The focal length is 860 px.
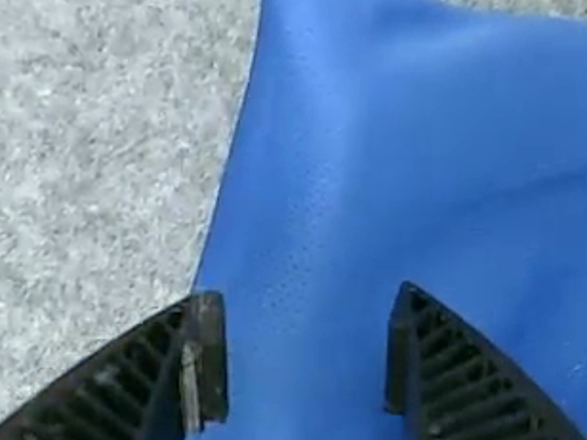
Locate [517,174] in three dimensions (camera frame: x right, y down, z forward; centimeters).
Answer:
(4.4, -0.9, 17.1)

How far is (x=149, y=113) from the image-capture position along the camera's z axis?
163mm

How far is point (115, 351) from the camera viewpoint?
11.5cm

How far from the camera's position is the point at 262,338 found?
16.2cm

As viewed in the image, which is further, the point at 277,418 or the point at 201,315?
the point at 277,418

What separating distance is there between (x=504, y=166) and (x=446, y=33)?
1.12 inches

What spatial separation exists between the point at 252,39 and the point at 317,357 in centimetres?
6.2

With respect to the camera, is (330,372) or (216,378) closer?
(216,378)

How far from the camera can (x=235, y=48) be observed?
0.165 meters

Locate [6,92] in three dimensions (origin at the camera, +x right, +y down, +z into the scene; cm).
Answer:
(-5.2, -2.3, 15.5)

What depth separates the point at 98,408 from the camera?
0.104 meters

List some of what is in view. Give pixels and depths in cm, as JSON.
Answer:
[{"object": "blue shirt", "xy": [528, 208], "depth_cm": 17.2}]

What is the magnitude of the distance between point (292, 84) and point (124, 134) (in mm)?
33

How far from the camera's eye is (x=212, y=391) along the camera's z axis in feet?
0.425

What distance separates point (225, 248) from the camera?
16.0 centimetres

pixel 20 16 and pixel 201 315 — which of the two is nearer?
pixel 201 315

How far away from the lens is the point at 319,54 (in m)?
0.158

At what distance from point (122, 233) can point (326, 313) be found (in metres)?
0.042
